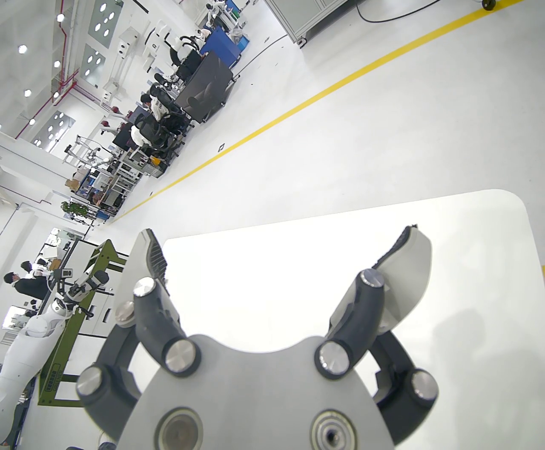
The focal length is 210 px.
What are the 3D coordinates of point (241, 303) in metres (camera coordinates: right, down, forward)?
(-0.068, 0.189, 0.440)

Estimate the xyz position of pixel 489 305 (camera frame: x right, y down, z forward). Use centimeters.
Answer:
(22.6, 9.3, 19.4)

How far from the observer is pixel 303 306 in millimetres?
341

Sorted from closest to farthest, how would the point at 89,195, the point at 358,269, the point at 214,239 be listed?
the point at 358,269 < the point at 214,239 < the point at 89,195

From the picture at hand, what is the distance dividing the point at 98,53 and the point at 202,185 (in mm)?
5702

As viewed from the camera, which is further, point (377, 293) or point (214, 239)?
point (214, 239)

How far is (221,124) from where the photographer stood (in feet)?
8.934

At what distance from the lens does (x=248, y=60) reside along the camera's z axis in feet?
10.506

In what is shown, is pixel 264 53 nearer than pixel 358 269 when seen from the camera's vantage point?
No

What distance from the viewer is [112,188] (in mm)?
3881

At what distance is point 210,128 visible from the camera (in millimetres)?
2919

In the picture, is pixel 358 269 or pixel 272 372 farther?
pixel 358 269

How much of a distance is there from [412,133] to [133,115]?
3.550 metres

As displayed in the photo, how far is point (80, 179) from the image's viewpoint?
3.623m

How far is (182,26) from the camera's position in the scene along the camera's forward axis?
4156 millimetres

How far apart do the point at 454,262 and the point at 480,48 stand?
1.505 m

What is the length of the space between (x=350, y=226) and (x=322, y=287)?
112 mm

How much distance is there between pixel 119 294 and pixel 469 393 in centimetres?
30.8

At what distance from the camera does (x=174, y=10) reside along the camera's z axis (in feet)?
13.306

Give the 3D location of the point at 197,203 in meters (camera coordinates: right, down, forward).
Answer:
(-0.794, -0.143, 2.130)

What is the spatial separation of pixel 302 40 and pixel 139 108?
8.407ft

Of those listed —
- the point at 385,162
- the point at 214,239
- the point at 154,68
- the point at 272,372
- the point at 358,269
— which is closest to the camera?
the point at 272,372

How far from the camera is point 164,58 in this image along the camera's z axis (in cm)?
243.3
